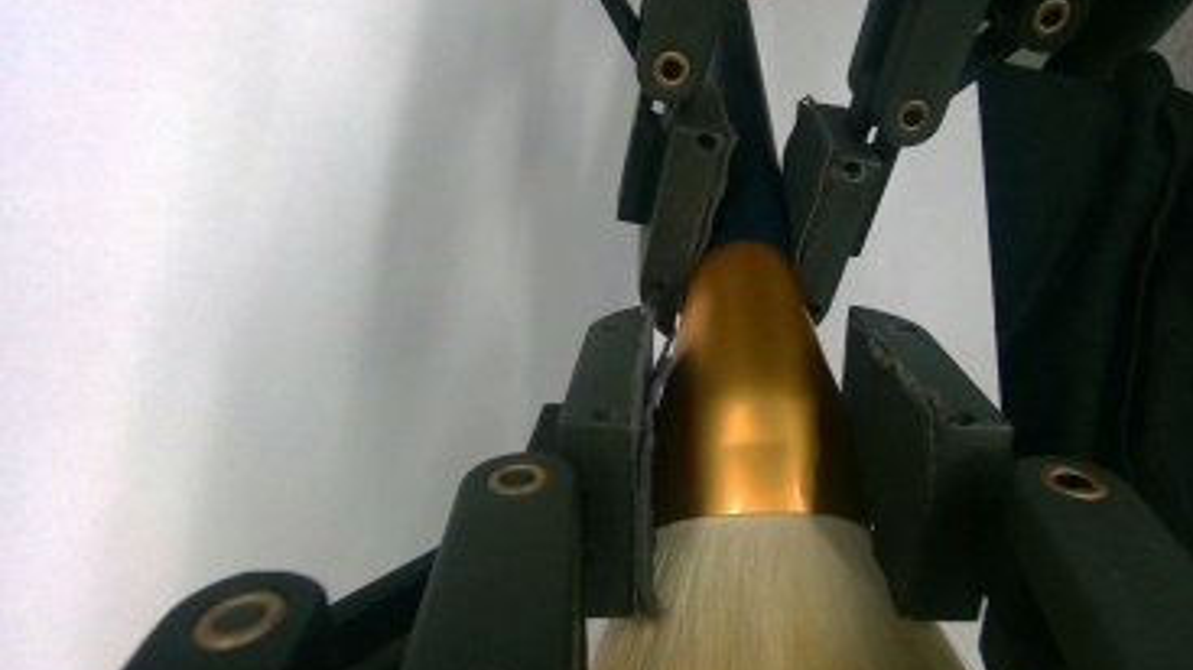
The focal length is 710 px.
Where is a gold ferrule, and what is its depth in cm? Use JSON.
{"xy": [752, 440], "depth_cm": 8.1}
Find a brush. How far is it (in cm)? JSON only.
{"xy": [733, 648], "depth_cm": 6.3}
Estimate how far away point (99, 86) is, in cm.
19.5
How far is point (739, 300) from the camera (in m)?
0.10
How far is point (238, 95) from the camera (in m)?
0.20
